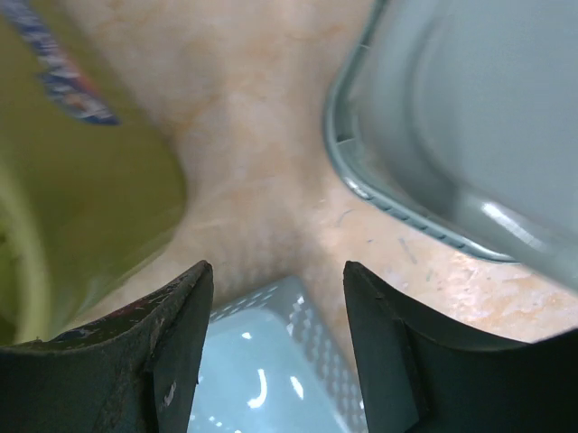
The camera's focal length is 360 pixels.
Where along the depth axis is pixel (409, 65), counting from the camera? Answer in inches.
9.4 inches

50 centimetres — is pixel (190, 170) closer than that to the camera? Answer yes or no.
Yes

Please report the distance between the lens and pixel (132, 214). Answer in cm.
19.9 centimetres

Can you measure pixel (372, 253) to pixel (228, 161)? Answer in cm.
13.4 centimetres

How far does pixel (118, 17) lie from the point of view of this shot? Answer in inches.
10.5 inches

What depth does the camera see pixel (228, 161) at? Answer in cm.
27.8 centimetres

